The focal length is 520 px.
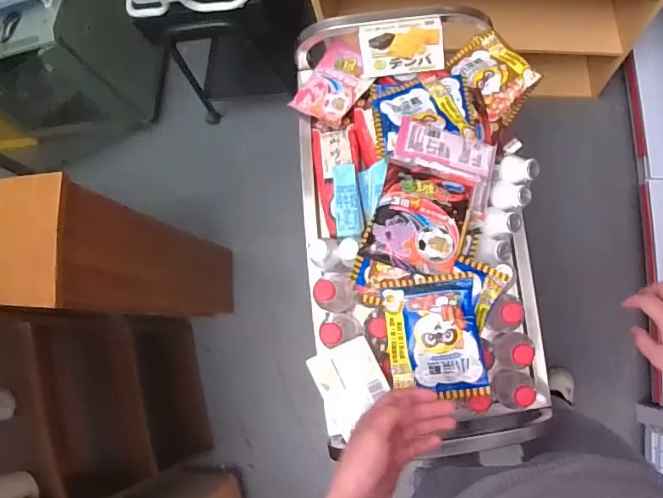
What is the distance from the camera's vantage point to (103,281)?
1.007 metres

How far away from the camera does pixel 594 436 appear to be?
0.746m

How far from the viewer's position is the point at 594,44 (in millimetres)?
1255

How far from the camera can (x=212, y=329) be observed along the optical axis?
5.401 feet

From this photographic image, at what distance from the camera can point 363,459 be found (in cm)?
48.5

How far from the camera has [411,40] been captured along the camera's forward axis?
844mm

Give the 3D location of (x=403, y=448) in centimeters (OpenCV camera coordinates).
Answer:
(7.2, 22.7, 56.2)

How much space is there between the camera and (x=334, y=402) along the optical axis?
71.1 centimetres

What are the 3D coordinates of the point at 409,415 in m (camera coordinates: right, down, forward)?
(0.078, 0.183, 0.550)

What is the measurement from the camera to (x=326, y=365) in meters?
0.712

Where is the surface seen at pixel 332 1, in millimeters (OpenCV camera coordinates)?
(-26, -680, 1343)

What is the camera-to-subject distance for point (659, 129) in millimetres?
1244
